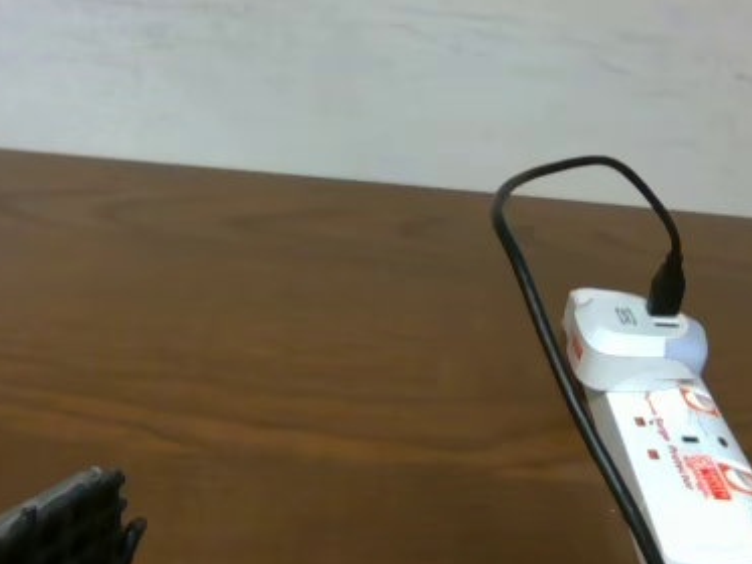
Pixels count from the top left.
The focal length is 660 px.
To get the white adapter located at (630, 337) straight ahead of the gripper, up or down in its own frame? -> Down.
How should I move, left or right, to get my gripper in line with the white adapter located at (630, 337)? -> Right.
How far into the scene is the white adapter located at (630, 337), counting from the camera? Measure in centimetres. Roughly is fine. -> 34 centimetres.
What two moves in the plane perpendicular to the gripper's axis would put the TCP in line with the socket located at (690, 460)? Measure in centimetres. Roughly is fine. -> Right 12 centimetres, then down 13 centimetres.
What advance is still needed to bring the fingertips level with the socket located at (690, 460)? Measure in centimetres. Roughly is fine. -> 18 centimetres.
